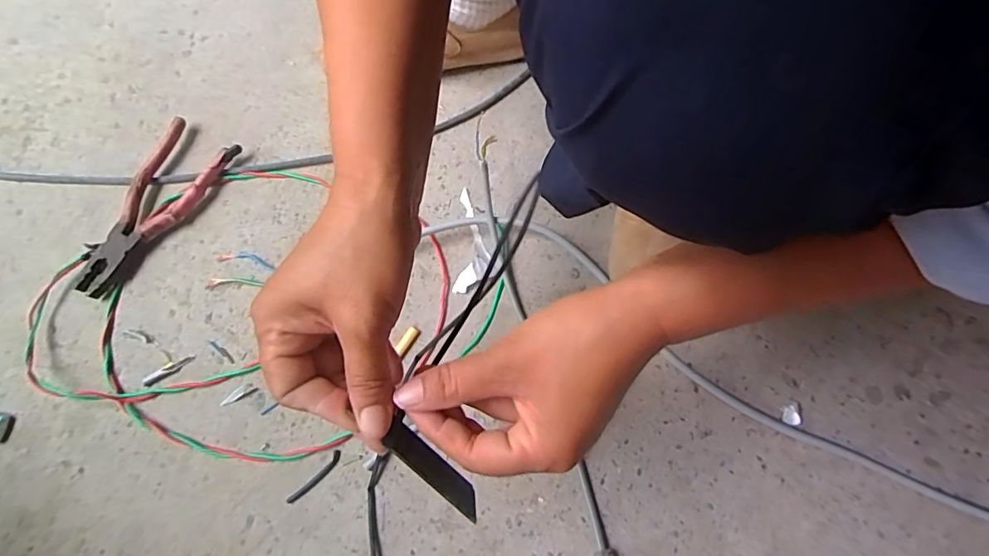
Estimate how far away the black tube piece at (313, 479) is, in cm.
42.7
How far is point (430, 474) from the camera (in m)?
0.27
